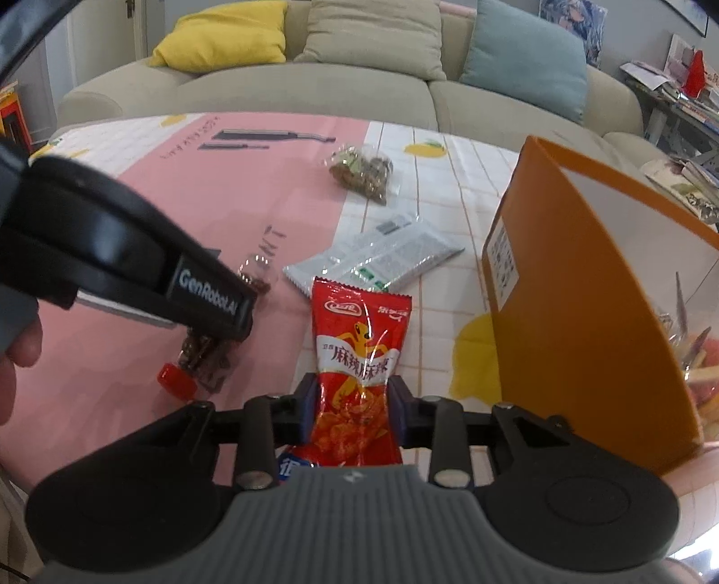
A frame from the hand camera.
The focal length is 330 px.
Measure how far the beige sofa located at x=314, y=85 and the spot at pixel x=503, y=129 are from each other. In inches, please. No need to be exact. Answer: I get 16 inches.
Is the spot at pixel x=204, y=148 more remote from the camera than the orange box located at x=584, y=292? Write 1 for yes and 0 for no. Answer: 1
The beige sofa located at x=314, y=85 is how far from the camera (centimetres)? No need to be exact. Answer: Estimated at 62 centimetres.
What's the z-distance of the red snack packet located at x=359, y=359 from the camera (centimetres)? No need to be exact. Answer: The camera is 15 centimetres from the red snack packet located at x=359, y=359.
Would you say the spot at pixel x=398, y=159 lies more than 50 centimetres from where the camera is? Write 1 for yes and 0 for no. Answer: 0
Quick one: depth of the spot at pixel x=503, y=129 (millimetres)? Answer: Around 573 millimetres.
